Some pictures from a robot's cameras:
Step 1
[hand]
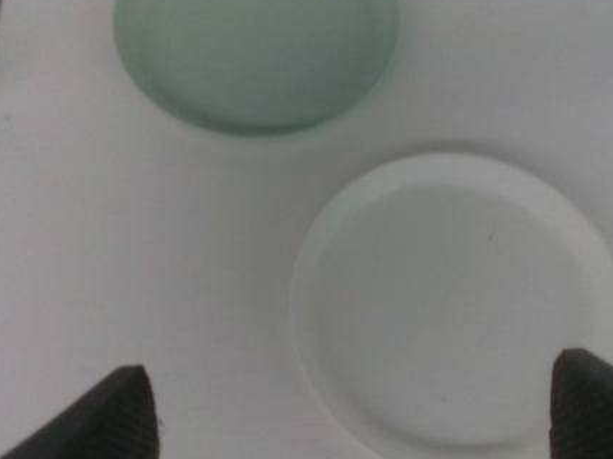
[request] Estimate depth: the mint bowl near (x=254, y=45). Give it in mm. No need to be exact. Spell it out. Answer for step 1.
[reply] four hundred fifty-one millimetres
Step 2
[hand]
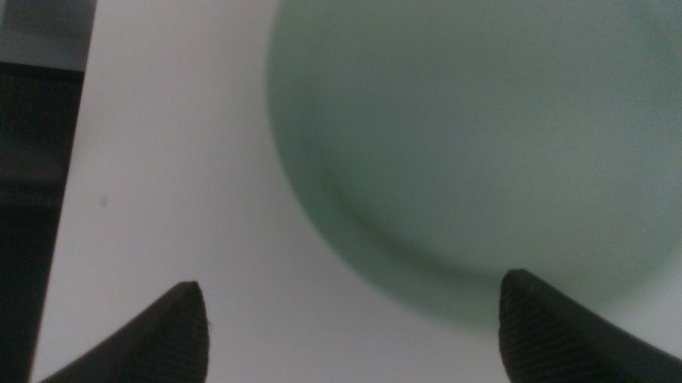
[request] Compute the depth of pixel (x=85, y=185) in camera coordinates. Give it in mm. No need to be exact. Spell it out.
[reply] two hundred thirteen millimetres
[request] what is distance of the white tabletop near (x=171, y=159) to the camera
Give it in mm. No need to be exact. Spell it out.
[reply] two hundred fifteen millimetres
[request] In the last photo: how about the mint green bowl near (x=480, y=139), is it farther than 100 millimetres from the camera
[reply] yes
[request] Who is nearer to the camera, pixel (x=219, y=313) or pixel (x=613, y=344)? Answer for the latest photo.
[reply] pixel (x=613, y=344)
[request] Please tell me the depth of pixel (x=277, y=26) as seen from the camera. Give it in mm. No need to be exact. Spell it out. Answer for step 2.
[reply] two hundred fourteen millimetres
